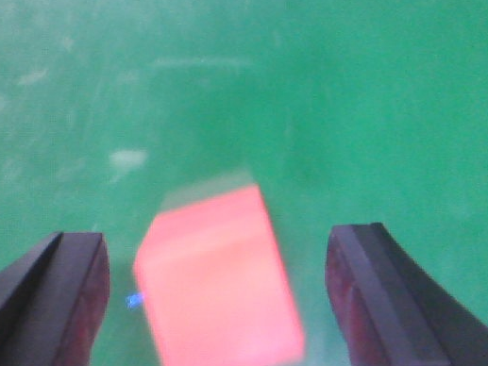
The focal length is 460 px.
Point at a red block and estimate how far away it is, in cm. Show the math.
Position in the image: (223, 316)
Edge pixels: (146, 311), (284, 270)
Size in pixels = √((284 − 146)² + (311 − 270)²) = 144 px
Actual size ≈ 3.7 cm
Distance from the camera = focal length × actual size ÷ size in pixels = 460 × 3.7 ÷ 144 = 11.8 cm
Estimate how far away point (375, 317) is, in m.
0.083
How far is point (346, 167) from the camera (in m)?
0.155
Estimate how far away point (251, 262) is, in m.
0.119
